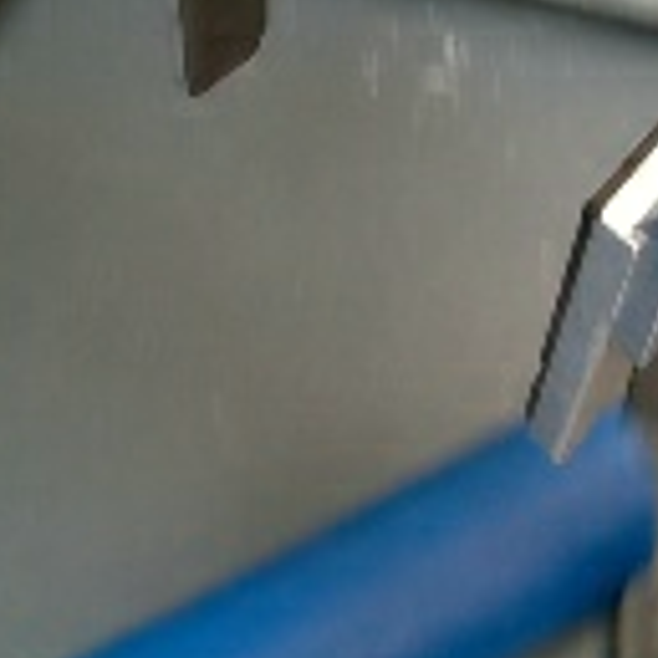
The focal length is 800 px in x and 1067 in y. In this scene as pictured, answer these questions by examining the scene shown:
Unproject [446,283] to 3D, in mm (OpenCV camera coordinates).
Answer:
(39, -11, 264)

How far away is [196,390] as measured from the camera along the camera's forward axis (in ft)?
0.791

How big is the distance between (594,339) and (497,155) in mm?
177

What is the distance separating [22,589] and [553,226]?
190mm

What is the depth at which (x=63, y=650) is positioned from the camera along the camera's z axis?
0.202m

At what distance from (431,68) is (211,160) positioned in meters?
0.091

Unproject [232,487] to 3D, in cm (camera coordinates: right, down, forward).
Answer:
(-2.7, 3.4, 22.6)

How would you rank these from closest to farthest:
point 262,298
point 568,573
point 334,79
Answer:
point 568,573
point 262,298
point 334,79

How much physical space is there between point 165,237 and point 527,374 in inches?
4.83

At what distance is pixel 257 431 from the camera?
23.5cm

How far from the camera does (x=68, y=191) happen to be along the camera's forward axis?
0.908 feet

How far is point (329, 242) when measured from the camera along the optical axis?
271 millimetres

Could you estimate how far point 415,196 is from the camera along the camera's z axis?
0.282 meters

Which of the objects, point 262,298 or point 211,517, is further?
point 262,298

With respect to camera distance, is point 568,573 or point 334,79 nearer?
point 568,573

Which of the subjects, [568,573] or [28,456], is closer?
[568,573]

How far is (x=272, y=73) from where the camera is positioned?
1.013ft

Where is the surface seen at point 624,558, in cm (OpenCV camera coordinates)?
(7.0, 4.1, 18.8)

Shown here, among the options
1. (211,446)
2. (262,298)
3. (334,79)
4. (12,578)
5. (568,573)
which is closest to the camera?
(568,573)

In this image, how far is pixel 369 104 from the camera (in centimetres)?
30.3

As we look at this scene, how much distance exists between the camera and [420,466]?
9.13 inches

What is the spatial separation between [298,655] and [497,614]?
0.150 ft

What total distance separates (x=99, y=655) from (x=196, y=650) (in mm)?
22
